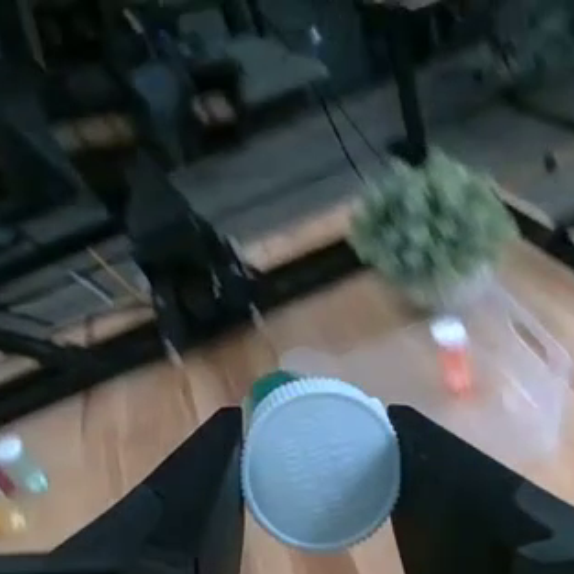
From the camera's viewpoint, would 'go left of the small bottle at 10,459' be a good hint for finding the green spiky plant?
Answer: no
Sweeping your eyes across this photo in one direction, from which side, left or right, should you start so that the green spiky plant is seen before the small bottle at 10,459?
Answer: right
